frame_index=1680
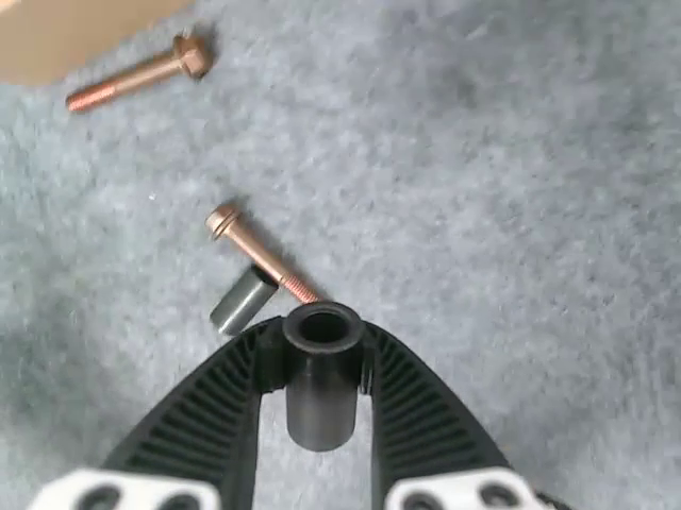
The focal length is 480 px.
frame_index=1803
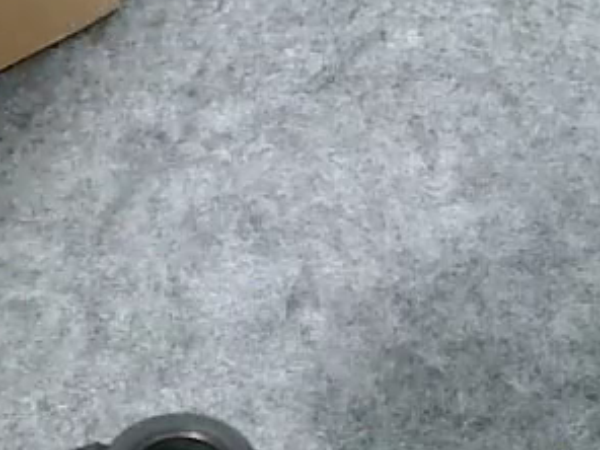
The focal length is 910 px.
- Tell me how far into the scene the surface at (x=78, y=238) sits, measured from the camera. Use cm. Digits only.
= 25
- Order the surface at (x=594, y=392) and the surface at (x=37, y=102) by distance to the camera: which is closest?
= surface at (x=594, y=392)
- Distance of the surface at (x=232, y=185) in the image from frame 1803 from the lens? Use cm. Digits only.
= 25
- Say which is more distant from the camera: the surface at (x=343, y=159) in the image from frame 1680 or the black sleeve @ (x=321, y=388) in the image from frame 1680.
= surface at (x=343, y=159) in the image from frame 1680
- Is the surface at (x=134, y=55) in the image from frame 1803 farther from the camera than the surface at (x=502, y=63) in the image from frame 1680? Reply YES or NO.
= YES.
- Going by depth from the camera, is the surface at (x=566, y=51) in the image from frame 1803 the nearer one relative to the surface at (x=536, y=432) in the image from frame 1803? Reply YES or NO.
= NO.
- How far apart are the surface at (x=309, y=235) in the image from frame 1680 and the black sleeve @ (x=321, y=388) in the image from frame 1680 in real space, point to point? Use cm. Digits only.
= 14
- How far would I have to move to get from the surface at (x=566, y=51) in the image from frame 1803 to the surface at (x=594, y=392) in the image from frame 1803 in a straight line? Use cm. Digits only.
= 10
